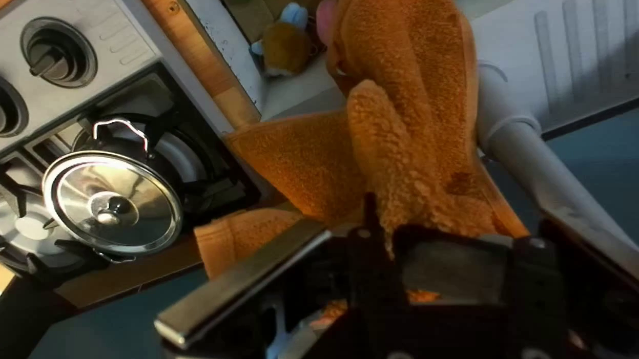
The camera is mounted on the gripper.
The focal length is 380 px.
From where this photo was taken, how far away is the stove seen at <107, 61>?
The camera depth at the stove seen at <107, 61> is 25.7 centimeters.
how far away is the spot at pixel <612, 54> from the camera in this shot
Judging by eye, the spot at pixel <612, 54> is 27.6 centimeters from the camera.
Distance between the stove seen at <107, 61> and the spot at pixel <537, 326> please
A straight line from the stove seen at <107, 61> to the spot at pixel <537, 326> would be 28.4 centimeters long.
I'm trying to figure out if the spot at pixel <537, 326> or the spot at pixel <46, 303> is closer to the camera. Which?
Weighing the spot at pixel <537, 326> against the spot at pixel <46, 303> for camera distance, the nearer is the spot at pixel <537, 326>.
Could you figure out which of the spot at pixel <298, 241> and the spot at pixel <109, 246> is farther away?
Of the two, the spot at pixel <298, 241> and the spot at pixel <109, 246>, the farther is the spot at pixel <109, 246>.
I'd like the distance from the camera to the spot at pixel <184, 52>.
Seen from the camera, the spot at pixel <184, 52> lies at a depth of 26.8 centimeters.
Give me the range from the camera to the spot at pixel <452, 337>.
Seen from the camera, the spot at pixel <452, 337> lies at a depth of 8.1 centimeters.
